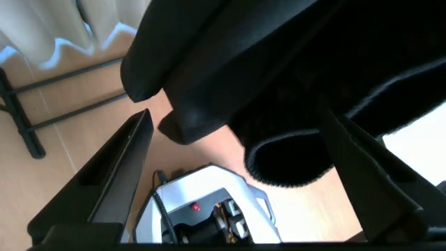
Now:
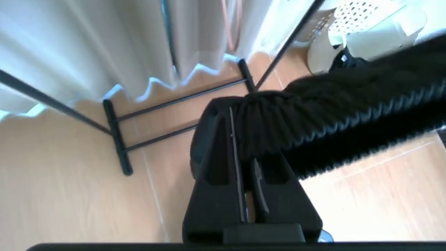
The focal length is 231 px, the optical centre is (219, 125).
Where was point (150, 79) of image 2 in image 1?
[57, 40]
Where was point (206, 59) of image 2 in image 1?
[127, 17]
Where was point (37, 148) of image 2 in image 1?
out of view
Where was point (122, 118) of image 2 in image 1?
[21, 90]
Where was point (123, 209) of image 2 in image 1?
[37, 198]
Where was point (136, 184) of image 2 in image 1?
[51, 167]
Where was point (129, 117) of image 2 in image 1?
[32, 88]
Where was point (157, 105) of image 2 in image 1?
[70, 73]
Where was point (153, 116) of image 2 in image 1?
[66, 85]
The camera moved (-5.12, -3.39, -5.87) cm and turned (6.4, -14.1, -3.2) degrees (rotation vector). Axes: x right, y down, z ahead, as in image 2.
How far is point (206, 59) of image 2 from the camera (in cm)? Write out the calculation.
In image 1: (127, 17)
Lens distortion: small
With the camera's turn undone = (127, 17) rotated by (-6.4, 14.1, 3.2) degrees = (195, 49)
Parallax in x = 195 − 206 = -11 px
Pixels from centre = 195 − 219 = -24 px
Depth = (focal length × move right − pixels from centre × move ahead) ÷ parallax = (231 × (-5.12) − (-24) × (-5.87)) ÷ (-11) = (-1182.72 − 140.88) ÷ (-11) = -1323.6 ÷ (-11) = 120.3 cm
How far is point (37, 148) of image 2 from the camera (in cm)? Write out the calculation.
In image 1: out of view, so can't triangulate
Estimated depth ≈ 112.8 cm
